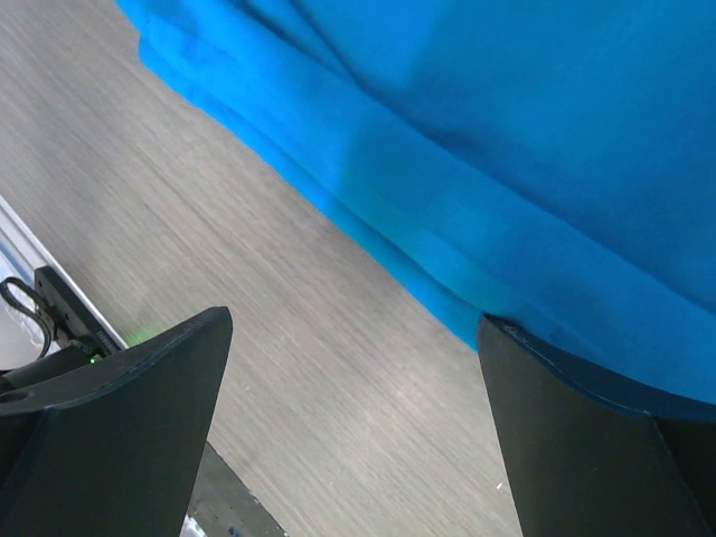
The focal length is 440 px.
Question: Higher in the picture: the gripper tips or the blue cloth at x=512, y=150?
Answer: the blue cloth at x=512, y=150

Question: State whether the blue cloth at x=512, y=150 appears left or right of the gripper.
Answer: right

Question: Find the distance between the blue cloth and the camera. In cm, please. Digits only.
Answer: 13.1

